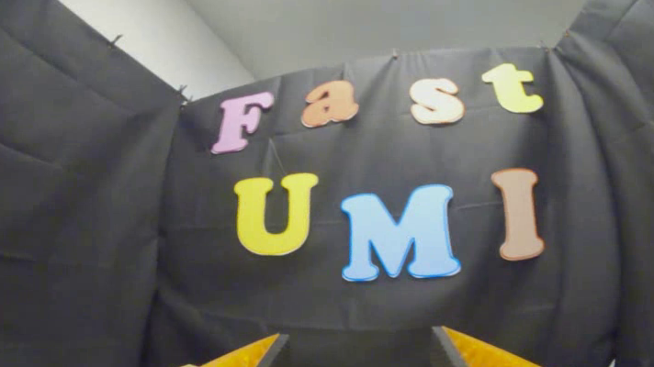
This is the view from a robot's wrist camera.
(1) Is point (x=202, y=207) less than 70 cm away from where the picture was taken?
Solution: no
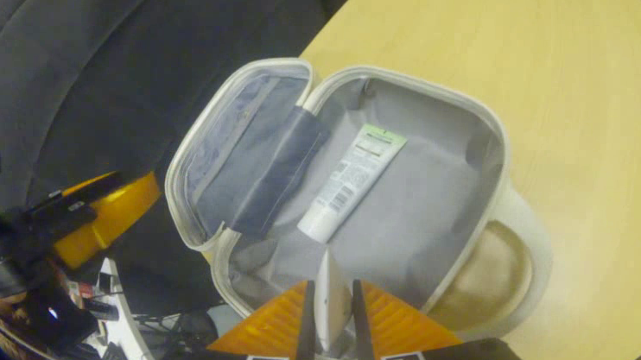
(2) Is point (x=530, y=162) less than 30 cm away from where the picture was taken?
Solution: yes
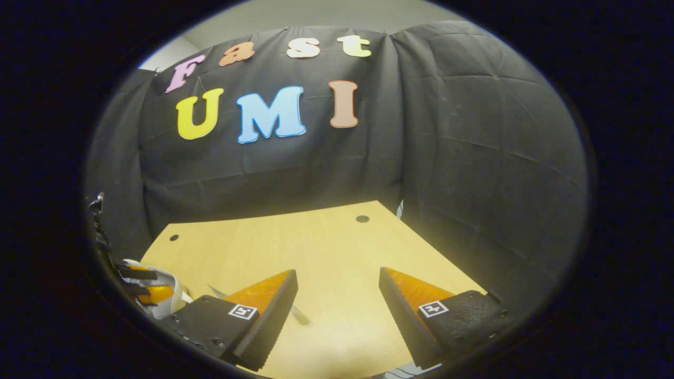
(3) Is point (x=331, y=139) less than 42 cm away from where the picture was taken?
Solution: no
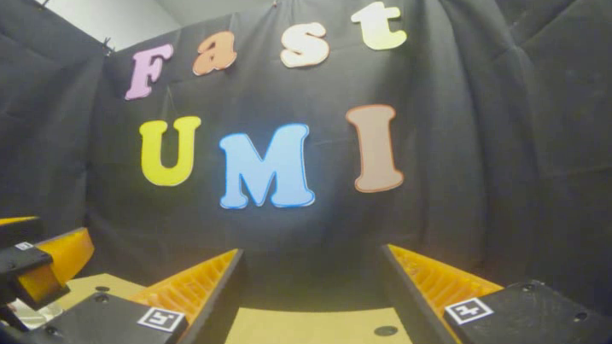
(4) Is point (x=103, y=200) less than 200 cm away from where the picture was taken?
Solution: yes
